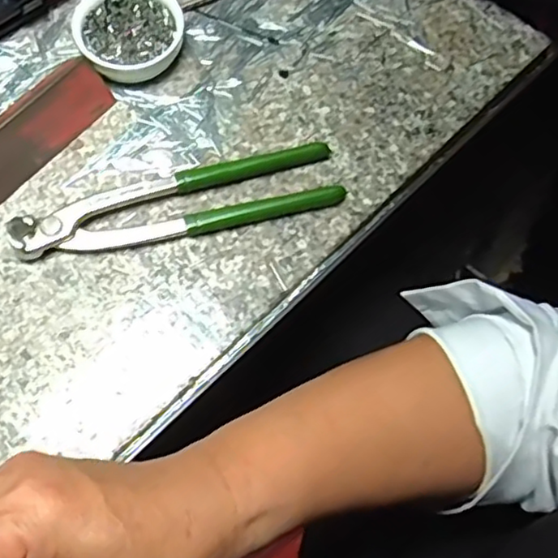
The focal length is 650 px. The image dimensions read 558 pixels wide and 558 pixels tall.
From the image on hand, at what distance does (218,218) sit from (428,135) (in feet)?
0.503

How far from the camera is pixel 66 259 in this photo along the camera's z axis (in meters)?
0.373

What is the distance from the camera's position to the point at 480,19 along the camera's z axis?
0.473 m

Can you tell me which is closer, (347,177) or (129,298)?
(129,298)

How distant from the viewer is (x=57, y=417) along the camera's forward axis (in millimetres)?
341

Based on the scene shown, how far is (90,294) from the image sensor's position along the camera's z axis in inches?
14.48

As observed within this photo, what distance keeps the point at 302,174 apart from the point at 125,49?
0.148 m

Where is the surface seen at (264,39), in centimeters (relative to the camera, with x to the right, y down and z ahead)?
(-1.1, -16.9, 44.9)

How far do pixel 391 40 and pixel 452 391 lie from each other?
0.266m

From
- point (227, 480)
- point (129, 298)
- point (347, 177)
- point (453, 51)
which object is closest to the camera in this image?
point (227, 480)

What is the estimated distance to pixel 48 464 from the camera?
8.91 inches

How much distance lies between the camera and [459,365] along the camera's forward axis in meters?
0.340

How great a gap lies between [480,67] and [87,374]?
1.087 ft

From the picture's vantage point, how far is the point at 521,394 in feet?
1.039

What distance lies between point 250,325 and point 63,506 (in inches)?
7.00

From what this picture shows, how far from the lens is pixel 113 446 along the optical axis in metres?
0.341

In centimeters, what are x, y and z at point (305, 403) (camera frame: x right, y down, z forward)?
(1.0, 5.4, 28.8)

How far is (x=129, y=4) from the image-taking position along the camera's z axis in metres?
0.426

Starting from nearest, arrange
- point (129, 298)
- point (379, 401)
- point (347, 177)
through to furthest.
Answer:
point (379, 401) → point (129, 298) → point (347, 177)

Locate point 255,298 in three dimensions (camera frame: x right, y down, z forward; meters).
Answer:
(-0.015, 0.011, 0.380)

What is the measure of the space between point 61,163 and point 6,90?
0.234 ft

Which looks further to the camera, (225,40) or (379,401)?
(225,40)

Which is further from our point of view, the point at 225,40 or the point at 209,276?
the point at 225,40
